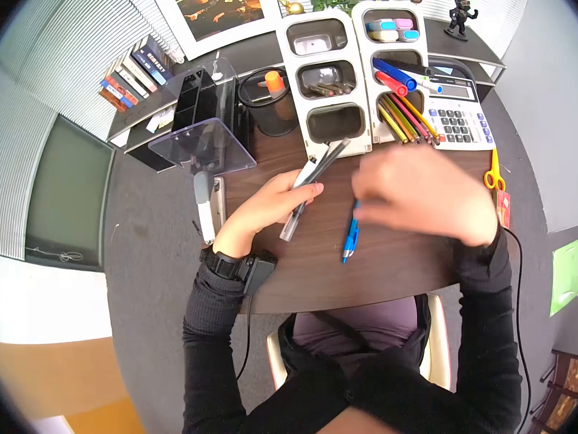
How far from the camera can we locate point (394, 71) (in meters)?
0.236

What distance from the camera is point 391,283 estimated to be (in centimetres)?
30.0

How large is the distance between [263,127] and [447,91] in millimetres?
375

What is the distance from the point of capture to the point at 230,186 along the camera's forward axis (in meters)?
0.384

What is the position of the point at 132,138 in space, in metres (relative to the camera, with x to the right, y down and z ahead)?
(-0.948, -0.460, 1.032)

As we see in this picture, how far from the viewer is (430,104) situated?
31.0 centimetres

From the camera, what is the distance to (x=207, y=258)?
28.0 cm

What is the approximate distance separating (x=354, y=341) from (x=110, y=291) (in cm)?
188.0

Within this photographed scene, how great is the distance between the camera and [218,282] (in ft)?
0.902

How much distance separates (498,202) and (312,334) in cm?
46.7

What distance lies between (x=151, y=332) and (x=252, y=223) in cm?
150.3

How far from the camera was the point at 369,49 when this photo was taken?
221 millimetres

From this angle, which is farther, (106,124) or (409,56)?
(106,124)

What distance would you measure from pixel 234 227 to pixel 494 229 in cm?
28.1

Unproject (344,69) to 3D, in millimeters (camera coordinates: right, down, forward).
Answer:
(93, -252, 310)

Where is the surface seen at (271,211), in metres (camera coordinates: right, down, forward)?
(-0.021, -0.007, 0.268)

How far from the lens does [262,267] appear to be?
0.290 m

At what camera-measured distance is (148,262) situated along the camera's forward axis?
124.3 centimetres

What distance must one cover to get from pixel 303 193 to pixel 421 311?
52.9cm
